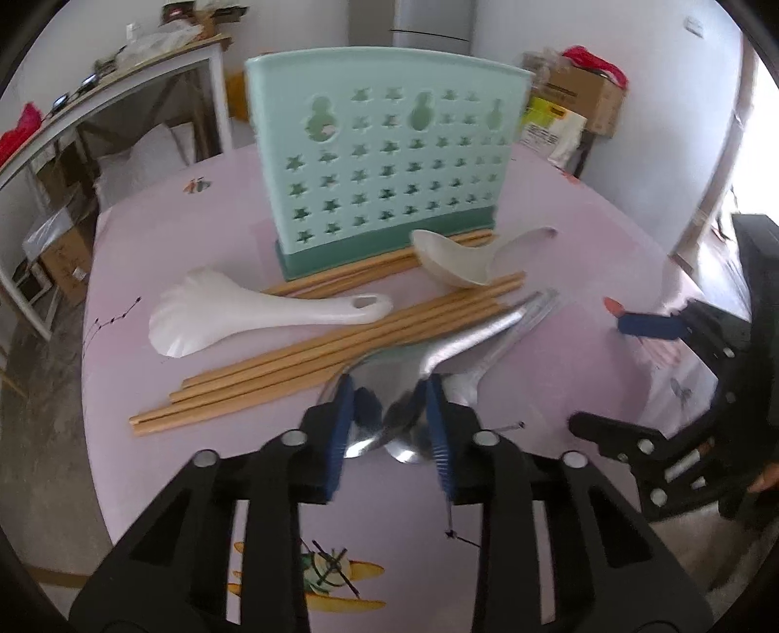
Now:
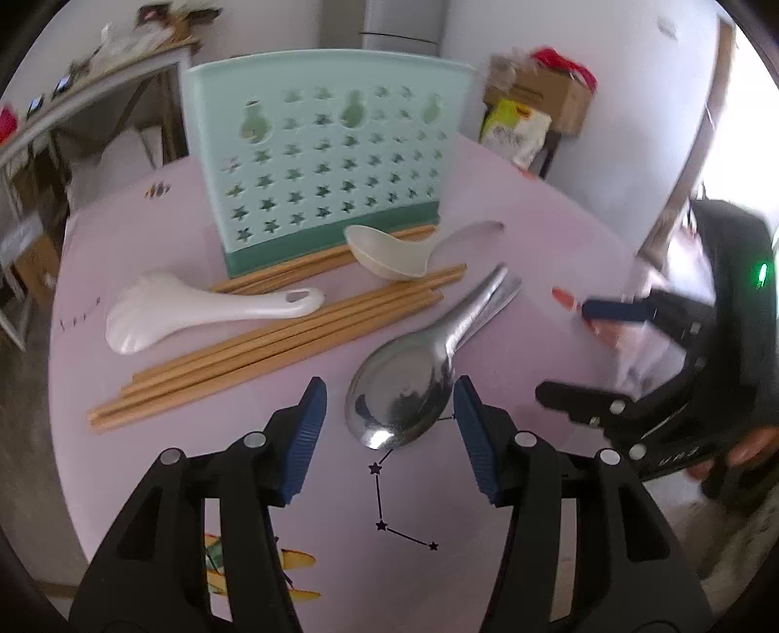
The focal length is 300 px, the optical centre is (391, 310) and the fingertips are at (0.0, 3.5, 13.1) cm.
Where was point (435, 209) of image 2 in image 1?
[491, 214]
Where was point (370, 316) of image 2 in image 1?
[437, 324]
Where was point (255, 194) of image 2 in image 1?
[318, 195]
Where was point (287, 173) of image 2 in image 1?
[353, 174]
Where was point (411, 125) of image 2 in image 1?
[474, 130]
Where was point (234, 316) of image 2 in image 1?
[296, 321]
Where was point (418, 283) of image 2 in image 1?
[481, 290]
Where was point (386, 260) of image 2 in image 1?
[451, 266]
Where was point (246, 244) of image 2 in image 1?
[306, 246]
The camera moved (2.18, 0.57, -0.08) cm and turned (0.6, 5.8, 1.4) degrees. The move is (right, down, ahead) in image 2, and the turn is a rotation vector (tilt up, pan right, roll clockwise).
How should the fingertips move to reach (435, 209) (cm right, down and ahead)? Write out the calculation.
Match in image 1: (491, 214)
Lens distortion: too large to triangulate
Depth by eye ≈ 24.8 cm
Right of the camera ≈ 3.8 cm
Down from the camera ≈ -8.7 cm
From the fingertips = (right, down, depth) − fingertips = (3.8, -8.7, 24.8) − (0.0, 3.5, 13.1) = (3.8, -12.2, 11.7) cm
Between the fingers? no
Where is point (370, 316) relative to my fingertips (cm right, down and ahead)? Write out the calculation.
Match in image 1: (437, 324)
Lens distortion: small
Without the rotation = (437, 324) rotated by (-0.6, -5.8, -1.4) degrees = (407, 326)
Shift in x = 407 − 370 = 37 px
Pixels from centre = 407 − 391 = 16 px
Depth = (focal length × move right − pixels from centre × move ahead) / shift = (300 × 2.18 − 16 × (-0.08)) / 37 = (654 − (-1.28)) / 37 = 655.28 / 37 = 17.7 cm
Right of the camera = (x − centre x) × depth / focal length = (370 − 391) × 17.7 / 300 = -1.2 cm
Down from the camera = (y − centre y) × depth / focal length = (316 − 310) × 17.7 / 300 = 0.4 cm
From the fingertips = (right, down, depth) − fingertips = (-1.2, 0.4, 17.7) − (0.0, 3.5, 13.1) = (-1.2, -3.1, 4.6) cm
Between the fingers? no
